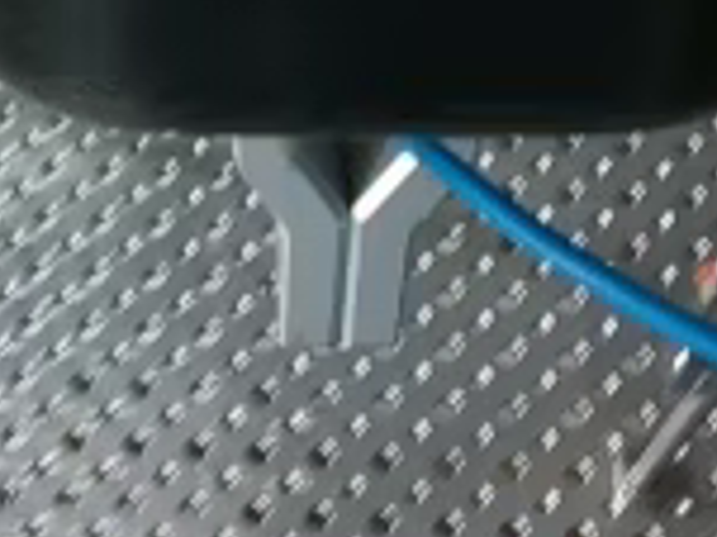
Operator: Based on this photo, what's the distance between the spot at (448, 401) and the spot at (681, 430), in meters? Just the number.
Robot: 0.08
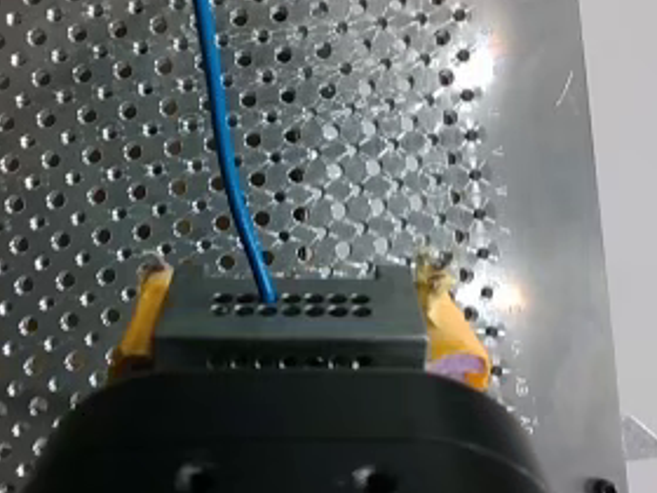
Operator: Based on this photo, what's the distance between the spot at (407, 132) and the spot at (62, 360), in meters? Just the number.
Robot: 0.21
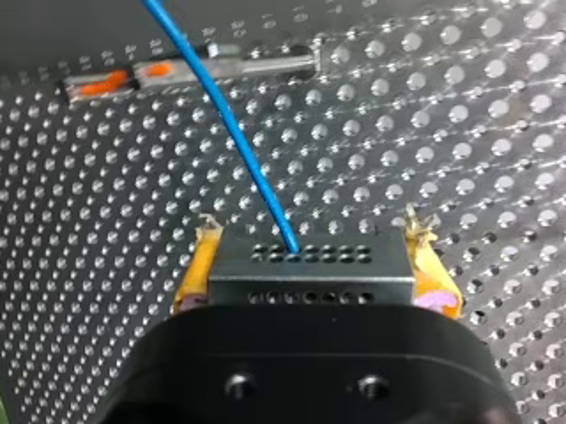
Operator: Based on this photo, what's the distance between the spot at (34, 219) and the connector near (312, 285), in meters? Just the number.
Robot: 0.39
